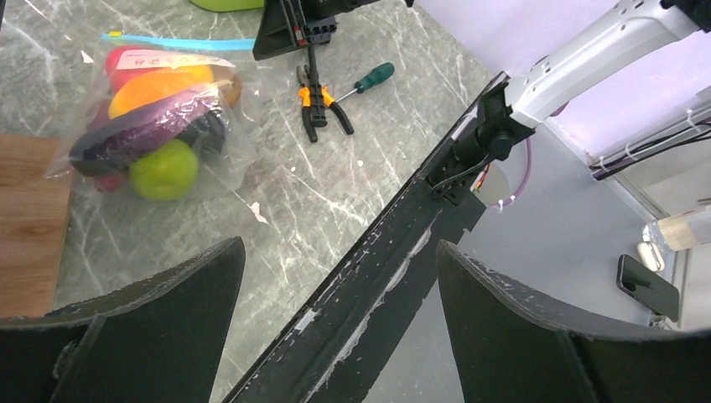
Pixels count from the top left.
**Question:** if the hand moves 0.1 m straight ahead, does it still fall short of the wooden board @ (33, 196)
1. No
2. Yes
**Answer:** 2.

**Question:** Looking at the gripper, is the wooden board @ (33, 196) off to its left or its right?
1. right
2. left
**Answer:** 2.

